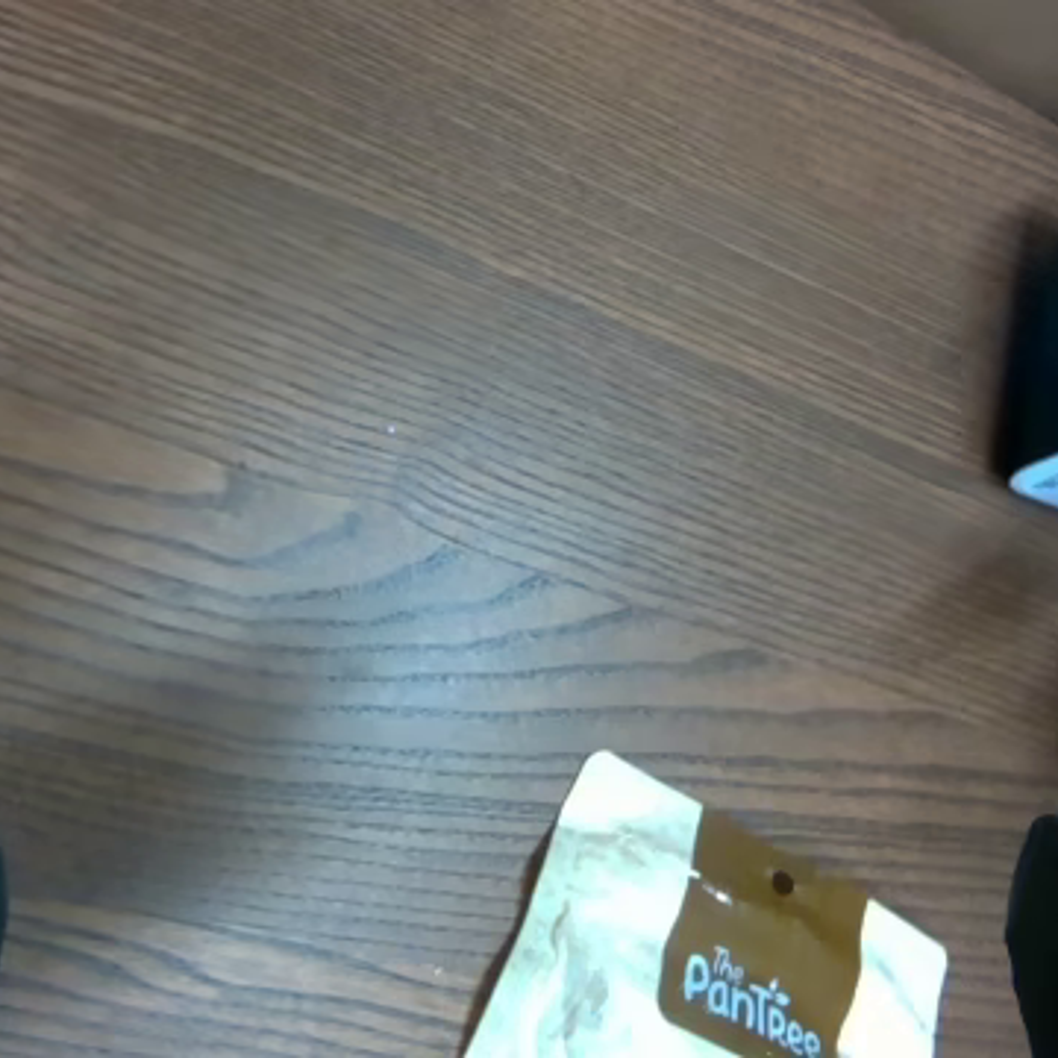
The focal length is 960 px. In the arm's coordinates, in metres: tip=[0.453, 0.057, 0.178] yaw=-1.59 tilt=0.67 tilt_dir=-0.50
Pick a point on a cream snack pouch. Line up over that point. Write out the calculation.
Cream snack pouch: at (697, 950)
Spot straight below the gripper: (259, 729)
Error right in the picture: about 0.129 m
Error up in the picture: about -0.066 m
Picture right, in the arm's axes = (cos(yaw), sin(yaw)) = (cos(-1.59), sin(-1.59)) = (-0.019, -1.000)
Picture up, in the arm's axes = (-sin(yaw), cos(yaw)) = (1.000, -0.019)
Move = error right * picture right + error up * picture up = 0.129 * (-0.019, -1.000) + (-0.066) * (1.000, -0.019) = (-0.068, -0.128) m
Goal = tip + move = (0.453, 0.057) + (-0.068, -0.128) = (0.385, -0.071) m
Length of the move = sqrt((-0.068)^2 + (-0.128)^2) = 0.145 m
Lined up before moving (within 0.02 m)? 0.145 >= 0.02, so no
